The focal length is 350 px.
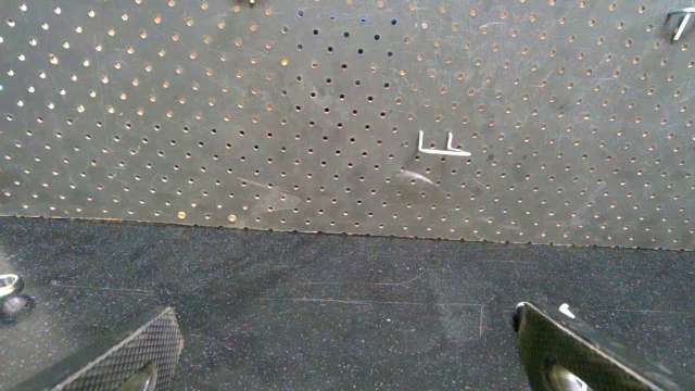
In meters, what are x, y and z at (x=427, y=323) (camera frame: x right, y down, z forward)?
(0.071, 0.103, 0.286)

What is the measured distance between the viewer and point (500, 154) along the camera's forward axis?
34.5cm

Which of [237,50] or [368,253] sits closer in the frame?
[237,50]

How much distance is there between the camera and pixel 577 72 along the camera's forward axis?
1.025 feet

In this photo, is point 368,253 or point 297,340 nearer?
point 297,340

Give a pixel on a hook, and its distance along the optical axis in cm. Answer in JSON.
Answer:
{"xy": [447, 152], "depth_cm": 34.0}

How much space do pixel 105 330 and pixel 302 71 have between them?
0.26 m

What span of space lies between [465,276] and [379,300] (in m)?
0.09

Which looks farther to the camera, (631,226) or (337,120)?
(631,226)

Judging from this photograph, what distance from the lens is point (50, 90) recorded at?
309 millimetres

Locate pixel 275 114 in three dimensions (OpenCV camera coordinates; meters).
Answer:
(-0.059, -0.075, 0.322)

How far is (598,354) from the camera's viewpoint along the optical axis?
0.07 meters

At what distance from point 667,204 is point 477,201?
0.681ft

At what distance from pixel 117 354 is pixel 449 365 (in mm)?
236

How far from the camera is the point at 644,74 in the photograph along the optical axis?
0.31 metres

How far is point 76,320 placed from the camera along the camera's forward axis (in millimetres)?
262

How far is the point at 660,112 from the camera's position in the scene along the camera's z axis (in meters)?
0.33

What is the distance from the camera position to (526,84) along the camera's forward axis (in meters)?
0.32
